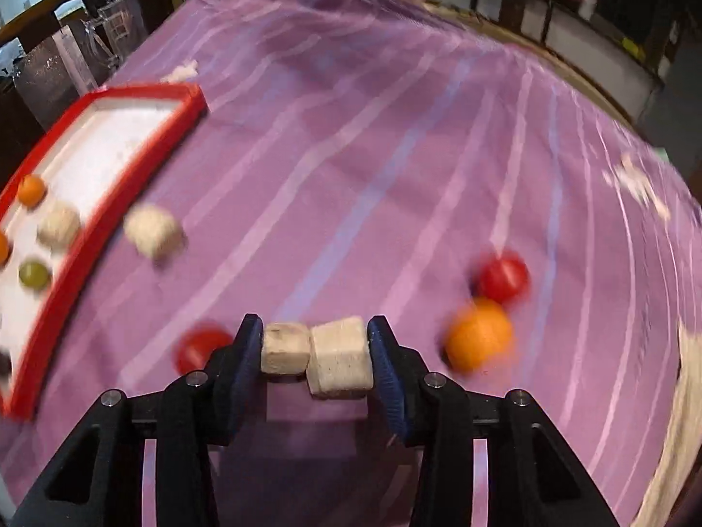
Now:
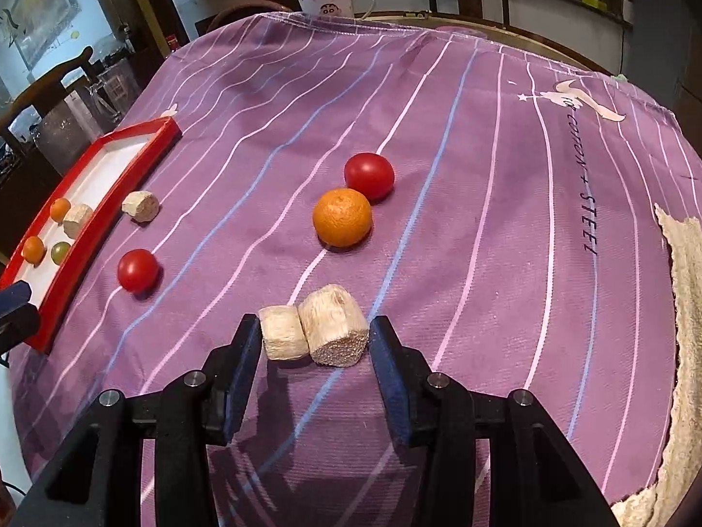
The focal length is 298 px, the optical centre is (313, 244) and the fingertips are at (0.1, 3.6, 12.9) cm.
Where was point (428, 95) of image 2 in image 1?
[529, 149]
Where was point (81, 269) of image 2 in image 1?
[68, 311]
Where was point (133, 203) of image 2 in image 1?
[147, 232]
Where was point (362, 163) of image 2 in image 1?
[507, 269]
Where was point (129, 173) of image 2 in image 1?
[138, 165]
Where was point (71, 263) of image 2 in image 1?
[57, 307]
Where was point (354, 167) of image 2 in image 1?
[498, 273]
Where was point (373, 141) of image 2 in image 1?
[488, 208]
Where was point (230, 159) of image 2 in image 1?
[296, 181]
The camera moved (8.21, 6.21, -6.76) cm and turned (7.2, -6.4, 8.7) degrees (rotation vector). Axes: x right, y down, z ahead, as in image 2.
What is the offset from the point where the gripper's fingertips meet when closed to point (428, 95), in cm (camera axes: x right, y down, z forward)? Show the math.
Match in image 1: (529, 149)
Lens distortion: too large to triangulate
Depth ≈ 25.8 cm
Right of the camera ≈ 11.6 cm
Down from the camera ≈ -15.0 cm
From the fingertips = (right, down, depth) - fingertips = (11.6, -15.0, 25.8) - (0.1, 3.6, 12.9) = (11.5, -18.6, 12.9) cm
Between the fingers? no
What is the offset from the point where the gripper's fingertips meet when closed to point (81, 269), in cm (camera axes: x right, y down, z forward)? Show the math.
Match in image 1: (68, 311)
Lens distortion: too large to triangulate
Depth ≈ 21.5 cm
Right of the camera ≈ -21.6 cm
Down from the camera ≈ 2.3 cm
From the fingertips = (right, down, depth) - fingertips = (-21.6, 2.3, 21.5) - (0.1, 3.6, 12.9) = (-21.7, -1.3, 8.6) cm
Between the fingers? no
